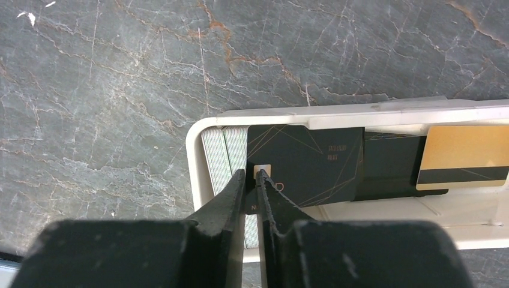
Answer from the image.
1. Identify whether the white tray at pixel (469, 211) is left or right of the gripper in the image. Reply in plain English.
In this image, the white tray at pixel (469, 211) sits on the gripper's right.
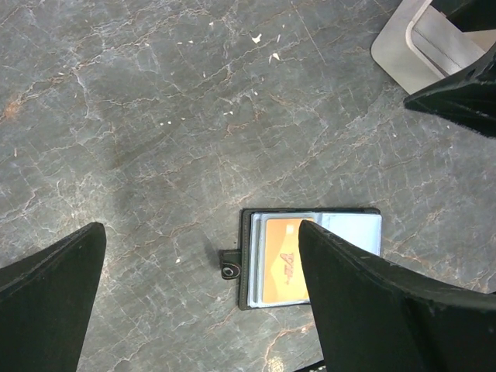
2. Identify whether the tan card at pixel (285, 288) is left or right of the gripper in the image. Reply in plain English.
In this image, the tan card at pixel (285, 288) sits on the gripper's right.
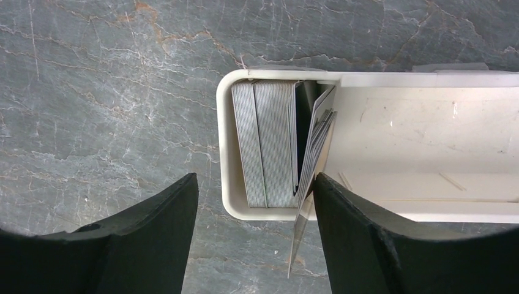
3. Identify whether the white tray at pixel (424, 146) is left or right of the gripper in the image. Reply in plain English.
In this image, the white tray at pixel (424, 146) sits on the gripper's right.
